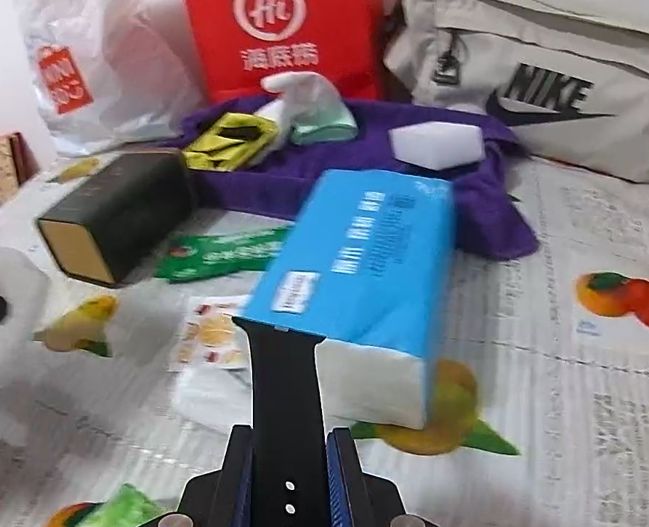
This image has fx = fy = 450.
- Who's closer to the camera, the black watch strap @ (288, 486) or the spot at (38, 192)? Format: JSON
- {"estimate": "black watch strap @ (288, 486)"}
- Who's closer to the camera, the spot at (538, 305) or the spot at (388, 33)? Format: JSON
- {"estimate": "spot at (538, 305)"}
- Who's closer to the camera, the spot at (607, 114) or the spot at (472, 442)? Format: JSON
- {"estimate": "spot at (472, 442)"}
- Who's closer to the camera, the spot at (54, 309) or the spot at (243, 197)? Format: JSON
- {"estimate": "spot at (54, 309)"}
